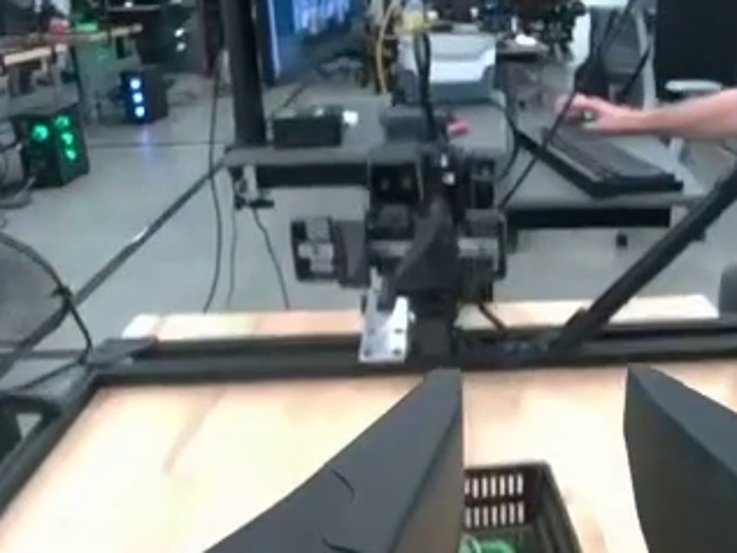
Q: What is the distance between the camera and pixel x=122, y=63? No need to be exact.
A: Approximately 5.8m.
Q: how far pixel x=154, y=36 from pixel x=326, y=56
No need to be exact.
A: Approximately 4.9m.
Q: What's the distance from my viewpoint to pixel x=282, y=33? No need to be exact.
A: Approximately 1.2m.
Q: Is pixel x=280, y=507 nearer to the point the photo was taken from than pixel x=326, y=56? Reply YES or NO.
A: YES.
